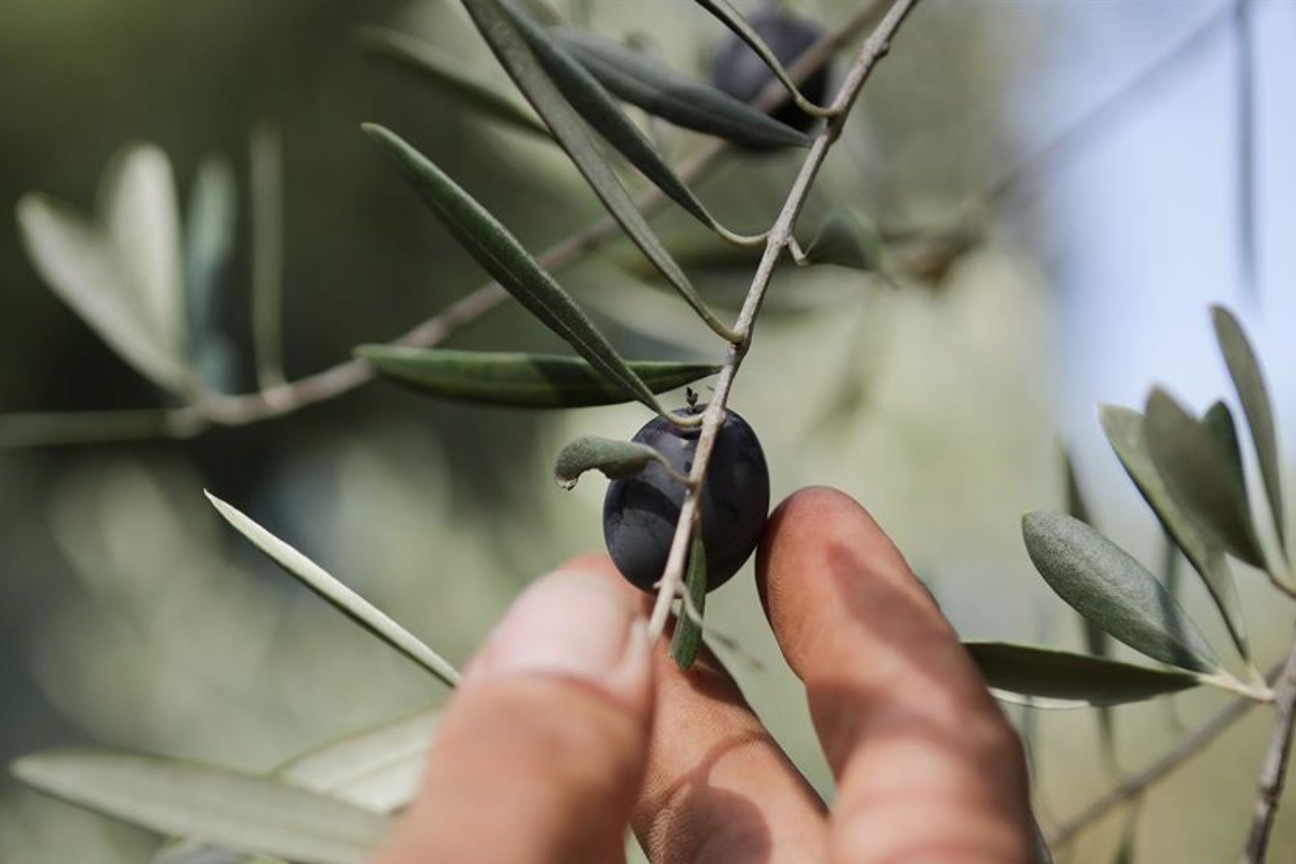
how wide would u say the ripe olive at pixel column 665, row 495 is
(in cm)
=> 1.7 centimetres
